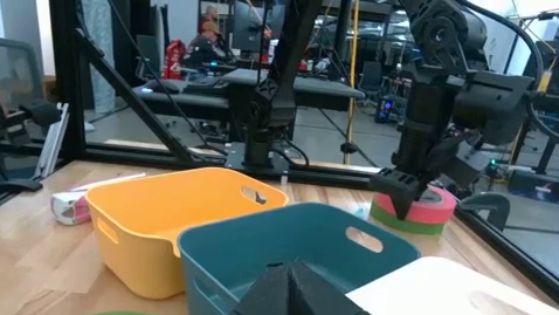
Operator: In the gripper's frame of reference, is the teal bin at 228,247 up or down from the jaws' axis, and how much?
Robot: 11.0 cm down
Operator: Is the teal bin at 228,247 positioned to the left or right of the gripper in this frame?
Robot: left
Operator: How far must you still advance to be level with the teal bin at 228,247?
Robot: 24.5 cm
